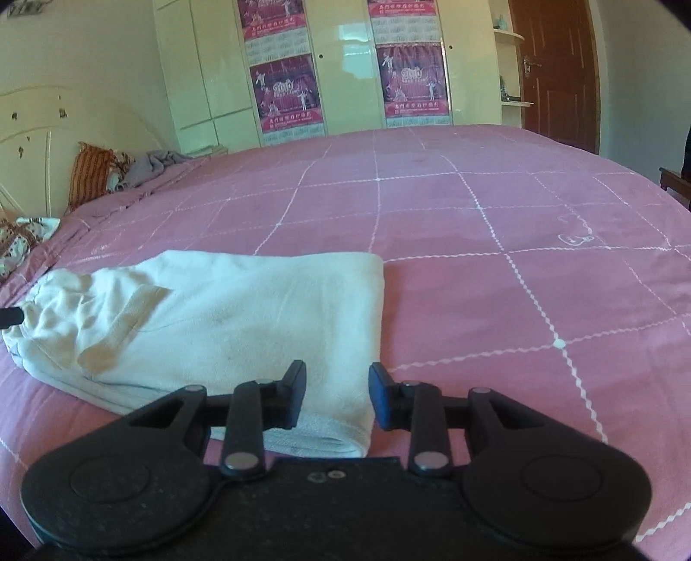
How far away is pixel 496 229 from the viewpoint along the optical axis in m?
0.355

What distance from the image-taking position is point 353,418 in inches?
6.46

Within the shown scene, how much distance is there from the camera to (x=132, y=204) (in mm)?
849

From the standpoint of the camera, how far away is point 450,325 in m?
0.227

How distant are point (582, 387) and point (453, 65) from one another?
6.485 ft

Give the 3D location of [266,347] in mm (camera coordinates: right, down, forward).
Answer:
(-54, 40, 233)

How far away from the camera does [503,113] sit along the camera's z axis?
175.7 cm

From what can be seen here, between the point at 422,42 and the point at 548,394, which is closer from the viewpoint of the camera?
the point at 548,394

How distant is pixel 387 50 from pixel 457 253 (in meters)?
1.768

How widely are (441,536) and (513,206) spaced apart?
46.5 centimetres

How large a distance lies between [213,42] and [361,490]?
7.312ft

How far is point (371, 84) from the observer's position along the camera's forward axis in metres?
1.580

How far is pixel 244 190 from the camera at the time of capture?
2.117 ft

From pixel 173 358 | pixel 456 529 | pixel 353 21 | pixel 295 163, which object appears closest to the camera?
pixel 456 529

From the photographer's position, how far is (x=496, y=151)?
0.673 meters

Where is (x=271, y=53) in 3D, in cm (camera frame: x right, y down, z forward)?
(-39.7, -141.6, 148.3)

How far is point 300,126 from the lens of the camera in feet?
5.758

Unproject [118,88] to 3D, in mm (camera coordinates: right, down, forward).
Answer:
(-1178, -1096, 1146)

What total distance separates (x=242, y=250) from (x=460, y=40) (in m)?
1.892

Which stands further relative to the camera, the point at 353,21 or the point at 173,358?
the point at 353,21

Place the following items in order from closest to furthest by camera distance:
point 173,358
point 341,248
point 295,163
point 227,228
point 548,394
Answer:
point 548,394 < point 173,358 < point 341,248 < point 227,228 < point 295,163

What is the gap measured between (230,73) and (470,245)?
195.5 cm
